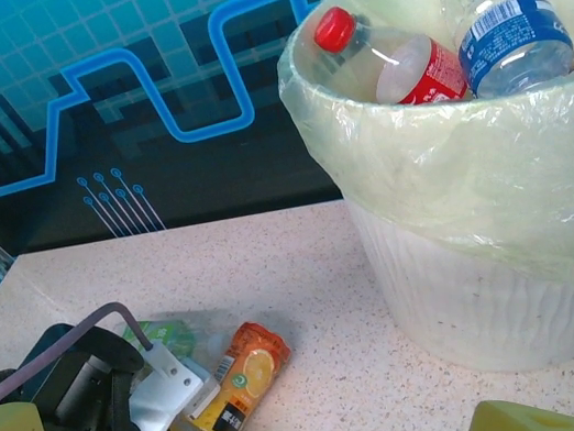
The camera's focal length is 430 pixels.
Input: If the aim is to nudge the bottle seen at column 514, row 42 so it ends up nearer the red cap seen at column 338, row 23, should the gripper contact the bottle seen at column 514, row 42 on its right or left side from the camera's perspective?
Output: right
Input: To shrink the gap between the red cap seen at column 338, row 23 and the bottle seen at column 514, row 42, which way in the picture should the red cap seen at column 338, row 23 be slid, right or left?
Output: right
